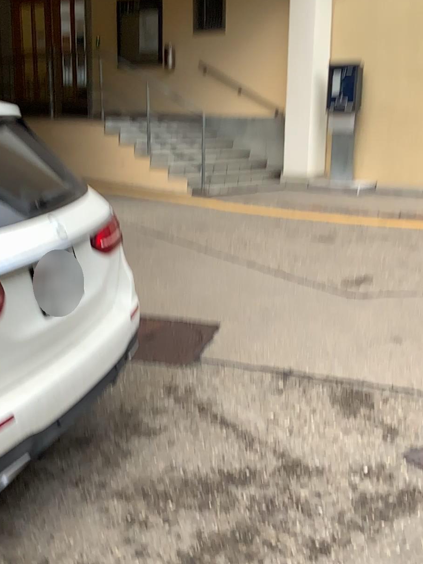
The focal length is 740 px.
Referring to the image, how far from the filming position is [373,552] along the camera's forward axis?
2361 mm

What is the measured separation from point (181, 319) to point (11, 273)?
223cm

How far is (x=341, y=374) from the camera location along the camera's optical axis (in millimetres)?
3767

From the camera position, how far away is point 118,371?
11.7 ft

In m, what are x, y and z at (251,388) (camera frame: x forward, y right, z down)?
(3.58, 0.19, 0.52)

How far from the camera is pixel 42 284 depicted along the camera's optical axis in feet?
7.94

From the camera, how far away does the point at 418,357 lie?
399cm

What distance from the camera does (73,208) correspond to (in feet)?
8.60

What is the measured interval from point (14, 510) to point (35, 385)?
584 millimetres

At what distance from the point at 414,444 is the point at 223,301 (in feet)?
6.11

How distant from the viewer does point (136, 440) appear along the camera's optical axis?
3.08m

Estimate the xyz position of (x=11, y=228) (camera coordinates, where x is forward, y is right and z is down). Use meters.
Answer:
(2.30, -0.62, -0.16)

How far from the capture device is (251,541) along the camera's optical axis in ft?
7.89

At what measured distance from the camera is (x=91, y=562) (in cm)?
230

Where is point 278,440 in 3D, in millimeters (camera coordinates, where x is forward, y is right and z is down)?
(3081, 282, 664)
